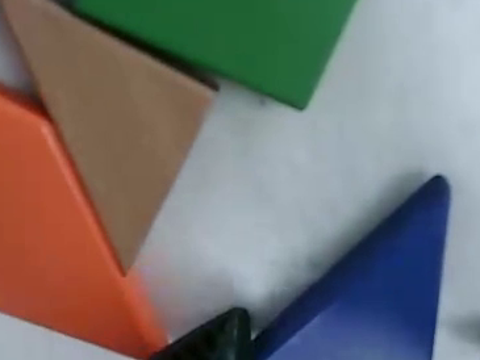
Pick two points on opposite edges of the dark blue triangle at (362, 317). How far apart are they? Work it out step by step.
True span: about 2.9 cm
Opposite edges: (287, 309), (434, 326)
Apparent span = sqrt((434 - 287)^2 + (326 - 309)^2) = 148 px
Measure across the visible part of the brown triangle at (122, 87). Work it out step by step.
True span: about 2.0 cm
Opposite edges: (54, 120), (168, 66)
Apparent span = sqrt((168 - 54)^2 + (120 - 66)^2) = 126 px
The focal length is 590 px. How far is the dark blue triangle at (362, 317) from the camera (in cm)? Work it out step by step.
Depth = focal length * true span / apparent span = 590 * 2.9 / 148 = 11.6 cm
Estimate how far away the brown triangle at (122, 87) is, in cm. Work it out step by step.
Depth = focal length * true span / apparent span = 590 * 2.0 / 126 = 9.4 cm
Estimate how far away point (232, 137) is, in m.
0.105
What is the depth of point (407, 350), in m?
0.116
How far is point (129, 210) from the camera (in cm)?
9.8
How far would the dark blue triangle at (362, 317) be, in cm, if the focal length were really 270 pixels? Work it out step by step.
Depth = focal length * true span / apparent span = 270 * 2.9 / 148 = 5.3 cm
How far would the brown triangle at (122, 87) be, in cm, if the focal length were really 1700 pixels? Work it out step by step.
Depth = focal length * true span / apparent span = 1700 * 2.0 / 126 = 27.0 cm
